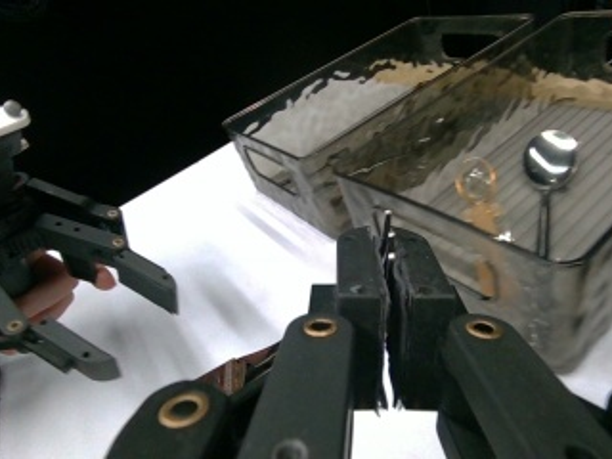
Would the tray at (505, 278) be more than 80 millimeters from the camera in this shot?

yes

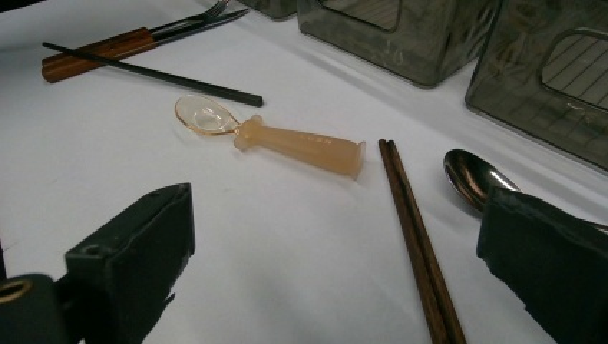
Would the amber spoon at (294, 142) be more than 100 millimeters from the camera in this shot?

yes

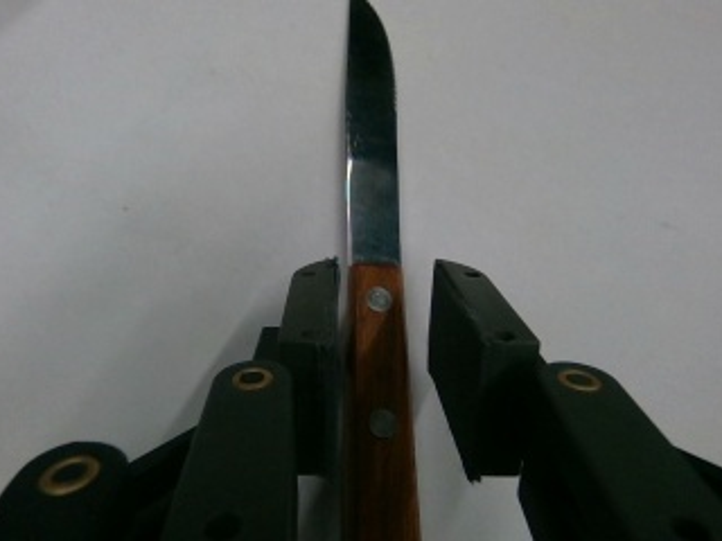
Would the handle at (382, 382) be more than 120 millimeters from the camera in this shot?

no

